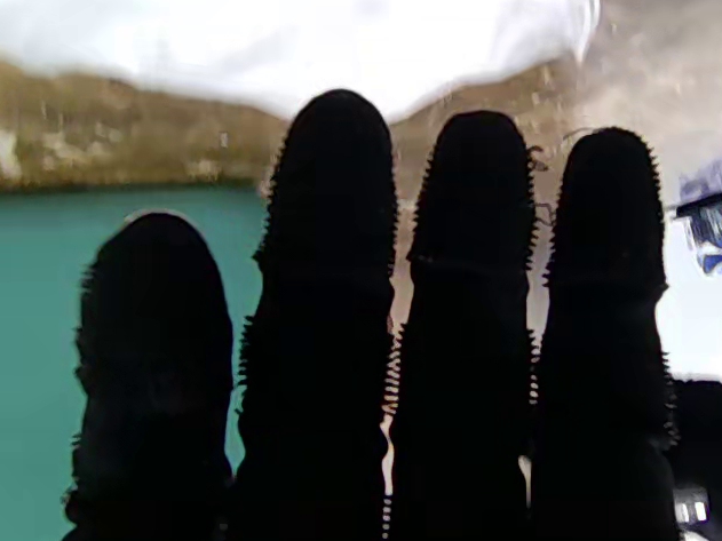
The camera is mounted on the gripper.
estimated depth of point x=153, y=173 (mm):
272
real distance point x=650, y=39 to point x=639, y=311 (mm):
180
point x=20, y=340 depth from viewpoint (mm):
241
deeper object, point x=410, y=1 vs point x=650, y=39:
point x=650, y=39
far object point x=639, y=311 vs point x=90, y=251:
point x=90, y=251
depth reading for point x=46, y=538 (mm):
224
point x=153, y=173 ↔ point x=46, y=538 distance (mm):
141
